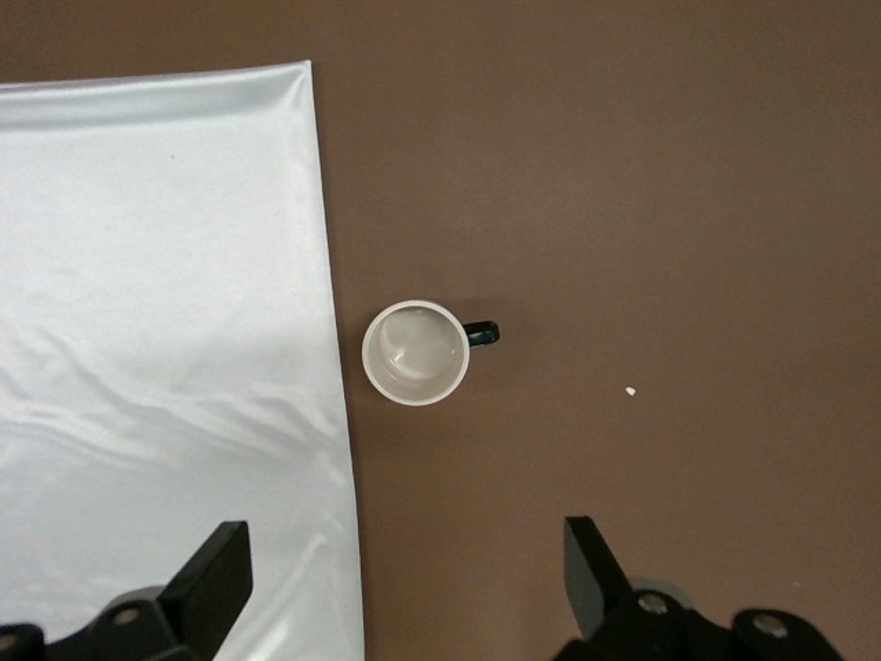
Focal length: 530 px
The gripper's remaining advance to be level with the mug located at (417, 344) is 396 millimetres.
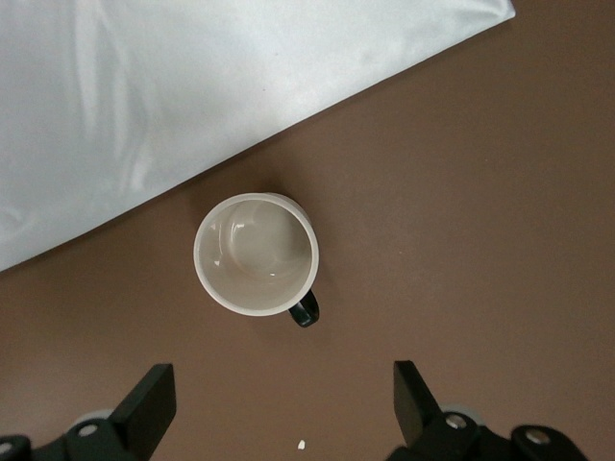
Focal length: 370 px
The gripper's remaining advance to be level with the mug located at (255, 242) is 204 millimetres.
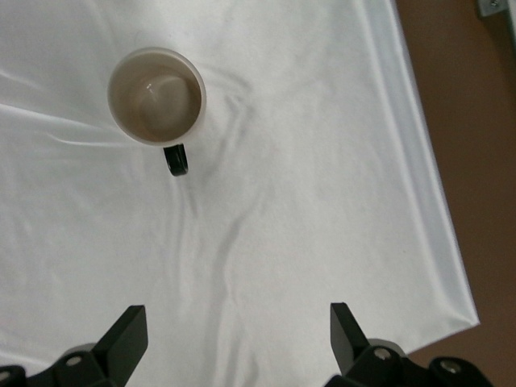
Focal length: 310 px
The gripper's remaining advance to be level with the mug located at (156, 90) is 230 millimetres.
